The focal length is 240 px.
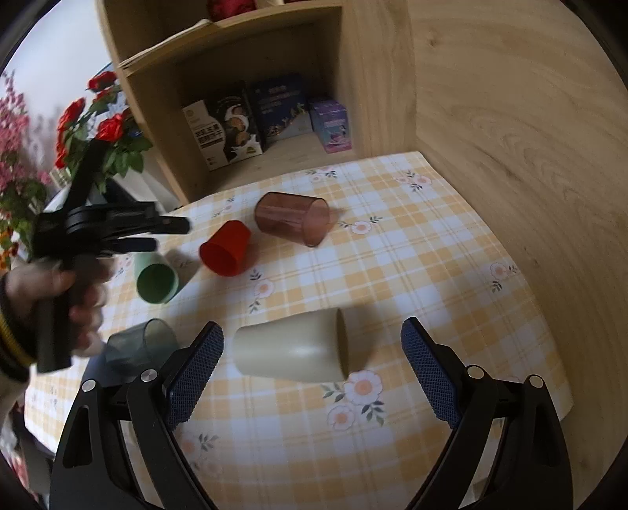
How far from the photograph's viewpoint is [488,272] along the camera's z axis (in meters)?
0.264

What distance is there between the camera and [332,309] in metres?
0.211

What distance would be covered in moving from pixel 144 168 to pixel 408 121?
582 mm

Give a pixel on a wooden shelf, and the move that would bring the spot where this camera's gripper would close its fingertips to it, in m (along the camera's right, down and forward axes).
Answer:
(353,79), offset (0.084, -0.386, 0.237)

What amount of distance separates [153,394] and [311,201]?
28.3 cm

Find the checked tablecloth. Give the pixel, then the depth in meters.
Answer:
(412,243), 0.320 meters

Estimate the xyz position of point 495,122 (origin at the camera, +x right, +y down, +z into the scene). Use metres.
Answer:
(0.251, -0.187, 0.214)

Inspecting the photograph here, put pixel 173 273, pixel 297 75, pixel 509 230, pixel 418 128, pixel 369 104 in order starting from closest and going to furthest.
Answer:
pixel 509 230, pixel 173 273, pixel 369 104, pixel 418 128, pixel 297 75

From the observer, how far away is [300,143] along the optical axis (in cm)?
64.4

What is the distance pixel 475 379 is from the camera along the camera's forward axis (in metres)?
0.063

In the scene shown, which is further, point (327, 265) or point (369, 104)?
point (369, 104)

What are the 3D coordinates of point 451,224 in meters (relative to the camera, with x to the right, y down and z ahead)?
(0.221, -0.057, 0.329)

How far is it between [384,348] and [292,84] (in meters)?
0.699

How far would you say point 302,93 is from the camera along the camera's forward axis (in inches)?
23.34

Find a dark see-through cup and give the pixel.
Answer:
(137, 345)

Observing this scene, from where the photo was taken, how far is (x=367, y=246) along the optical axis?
331 millimetres

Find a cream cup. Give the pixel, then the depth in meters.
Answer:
[293,349], 0.193 meters

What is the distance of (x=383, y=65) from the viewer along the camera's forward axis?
33.4 centimetres

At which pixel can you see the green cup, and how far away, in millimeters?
(157,275), 345 millimeters

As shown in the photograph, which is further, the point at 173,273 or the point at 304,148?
the point at 304,148

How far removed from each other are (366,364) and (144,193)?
0.571 meters

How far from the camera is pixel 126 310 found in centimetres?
34.0
